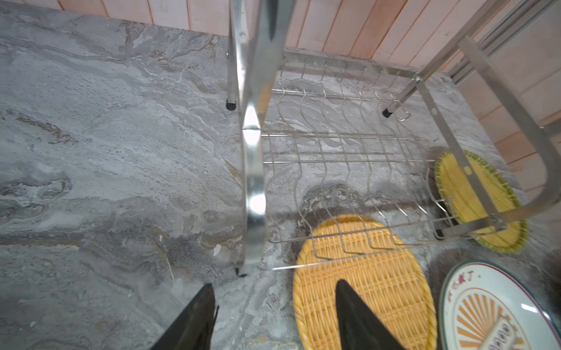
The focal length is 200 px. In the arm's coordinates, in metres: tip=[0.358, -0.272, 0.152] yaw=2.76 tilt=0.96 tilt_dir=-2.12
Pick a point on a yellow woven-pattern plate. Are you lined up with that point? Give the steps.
Yellow woven-pattern plate: at (384, 276)
Where the gripper would land if lowered vertically: (242, 291)
Error right in the image ≈ 0.176 m
Error up in the image ≈ 0.015 m
Image right, in the arm's axes = (cos(yaw), sin(yaw)) = (cos(2.76), sin(2.76)) = (-0.928, 0.372)
Image up, in the arm's axes = (-sin(yaw), cos(yaw)) = (-0.372, -0.928)
Move = error right × image right + error up × image up = 0.176 × (-0.928, 0.372) + 0.015 × (-0.372, -0.928) = (-0.169, 0.052) m
Goal = tip + move = (0.358, -0.272) + (-0.169, 0.052) = (0.189, -0.220) m
Length of the move = √((-0.169)² + 0.052²) = 0.177 m
Lined up (within 0.02 m)? 0.177 ≥ 0.02, so no
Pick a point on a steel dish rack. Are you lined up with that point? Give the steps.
Steel dish rack: at (336, 157)
Where the gripper would land if lowered vertically: (242, 291)
Error right in the image ≈ 0.140 m
Error up in the image ≈ 0.181 m
Image right, in the arm's axes = (cos(yaw), sin(yaw)) = (cos(2.76), sin(2.76)) = (-0.928, 0.372)
Image up, in the arm's axes = (-sin(yaw), cos(yaw)) = (-0.372, -0.928)
Move = error right × image right + error up × image up = 0.140 × (-0.928, 0.372) + 0.181 × (-0.372, -0.928) = (-0.197, -0.116) m
Goal = tip + move = (0.358, -0.272) + (-0.197, -0.116) = (0.161, -0.388) m
Length of the move = √((-0.197)² + (-0.116)²) = 0.229 m
Lined up (within 0.02 m)? 0.229 ≥ 0.02, so no
